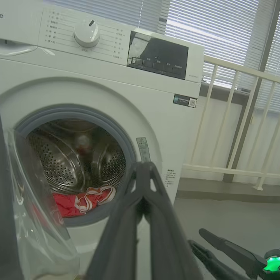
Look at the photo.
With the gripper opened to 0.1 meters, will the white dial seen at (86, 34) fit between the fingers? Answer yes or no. yes
